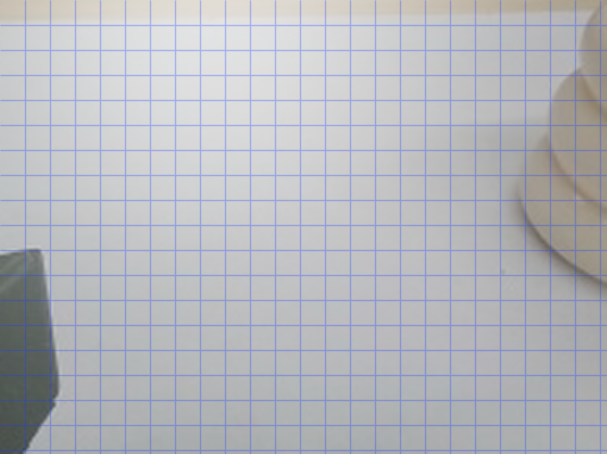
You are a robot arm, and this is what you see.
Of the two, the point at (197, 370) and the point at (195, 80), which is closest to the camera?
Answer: It's the point at (197, 370).
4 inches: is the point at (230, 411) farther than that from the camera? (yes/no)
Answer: yes
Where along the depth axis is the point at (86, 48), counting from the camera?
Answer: 14 inches.
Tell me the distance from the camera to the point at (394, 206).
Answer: The depth is 11 inches.
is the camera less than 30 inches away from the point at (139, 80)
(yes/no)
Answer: yes
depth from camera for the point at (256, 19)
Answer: The depth is 16 inches.
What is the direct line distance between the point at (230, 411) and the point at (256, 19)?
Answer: Roughly 11 inches in a straight line.
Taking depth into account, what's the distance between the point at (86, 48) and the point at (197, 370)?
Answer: That's roughly 8 inches.
